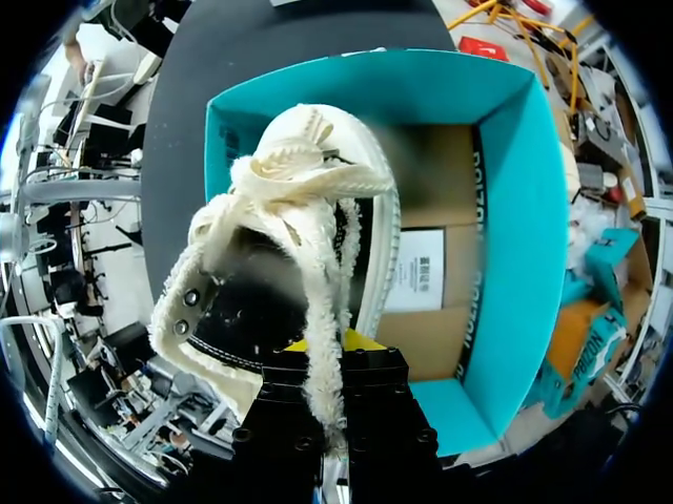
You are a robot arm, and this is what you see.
dist the open teal shoebox located at <515, 210> to the black-and-white low-top sneaker located at <306, 210>? -> 20.7 centimeters
How far from point <489, 202> is point <486, 256>? -> 6.7 centimeters
How far from point <473, 250> is point <518, 210>? -> 10.5 centimeters
In the actual world, point <181, 117> is how far from point <430, 397>? -> 68.0 centimeters
